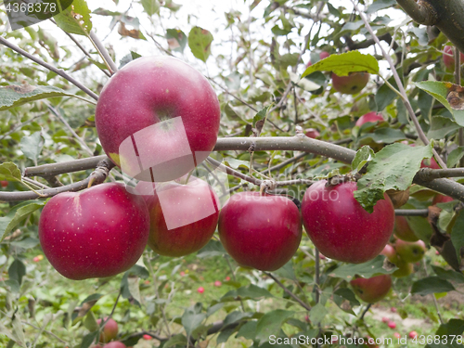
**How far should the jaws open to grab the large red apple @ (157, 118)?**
Around 8.3 centimetres.

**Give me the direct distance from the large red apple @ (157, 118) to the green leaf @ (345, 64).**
Around 17.8 centimetres.

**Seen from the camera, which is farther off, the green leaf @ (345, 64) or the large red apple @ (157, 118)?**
The green leaf.

